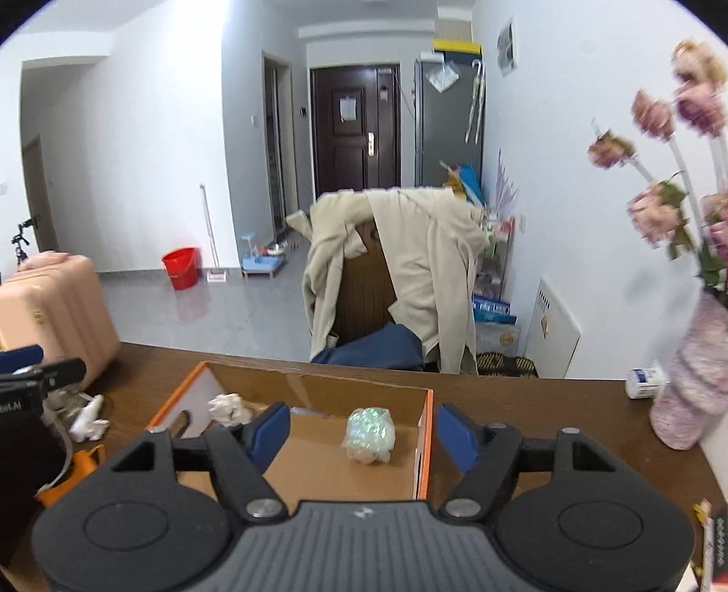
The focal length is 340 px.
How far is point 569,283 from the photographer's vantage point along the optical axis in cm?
97.7

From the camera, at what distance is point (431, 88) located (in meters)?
2.104

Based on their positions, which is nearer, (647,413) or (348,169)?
(647,413)

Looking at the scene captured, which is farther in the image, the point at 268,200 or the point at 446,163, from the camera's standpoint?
the point at 268,200

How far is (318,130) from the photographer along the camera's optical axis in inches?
151.47

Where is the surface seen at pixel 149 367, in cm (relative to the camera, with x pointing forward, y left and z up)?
(54.4, 40.9, -7.2)

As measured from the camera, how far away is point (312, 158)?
4066 millimetres

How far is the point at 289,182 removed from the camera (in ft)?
11.886

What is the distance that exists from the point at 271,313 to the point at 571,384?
197.9 centimetres

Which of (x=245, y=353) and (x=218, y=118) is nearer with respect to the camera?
(x=245, y=353)

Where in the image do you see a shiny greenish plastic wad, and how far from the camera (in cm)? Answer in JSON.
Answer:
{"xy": [370, 431], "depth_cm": 36.8}

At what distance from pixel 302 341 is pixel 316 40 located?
391.1 cm

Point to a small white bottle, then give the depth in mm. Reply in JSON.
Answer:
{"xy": [644, 381], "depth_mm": 415}

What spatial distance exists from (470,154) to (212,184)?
6.764ft

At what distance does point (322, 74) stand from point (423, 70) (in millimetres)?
2128

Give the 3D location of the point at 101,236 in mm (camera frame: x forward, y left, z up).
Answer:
(2625, 2741, 967)

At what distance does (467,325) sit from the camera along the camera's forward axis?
0.976 meters

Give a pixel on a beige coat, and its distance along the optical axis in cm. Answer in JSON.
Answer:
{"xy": [410, 278], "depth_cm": 93.7}

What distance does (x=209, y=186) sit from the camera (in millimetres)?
2307

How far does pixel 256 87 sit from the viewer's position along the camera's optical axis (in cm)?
238.6
